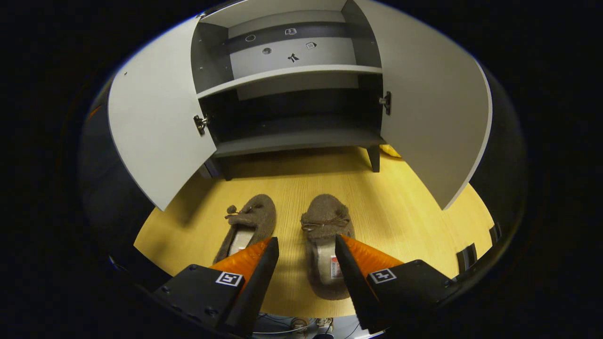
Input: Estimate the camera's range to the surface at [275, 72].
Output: Estimated at 9.7 inches.
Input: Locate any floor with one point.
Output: [405, 207]
